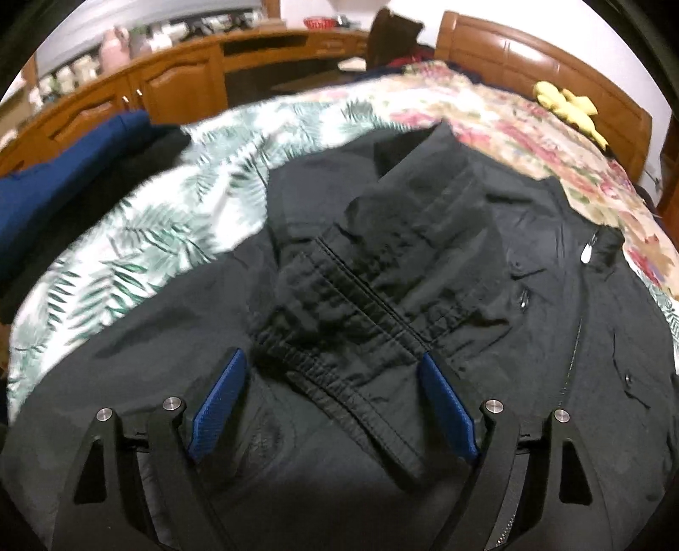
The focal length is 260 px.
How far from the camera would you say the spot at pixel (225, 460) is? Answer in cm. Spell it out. Nine centimetres.
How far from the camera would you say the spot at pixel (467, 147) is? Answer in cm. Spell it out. Twenty-six centimetres.
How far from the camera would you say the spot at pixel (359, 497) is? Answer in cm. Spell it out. Eight centimetres.
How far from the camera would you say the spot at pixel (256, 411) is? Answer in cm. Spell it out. Eleven centimetres.
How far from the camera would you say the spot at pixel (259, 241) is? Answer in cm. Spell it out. Eighteen centimetres.
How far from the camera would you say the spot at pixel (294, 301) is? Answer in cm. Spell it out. Eleven centimetres.
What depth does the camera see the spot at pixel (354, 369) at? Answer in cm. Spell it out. Eleven centimetres.
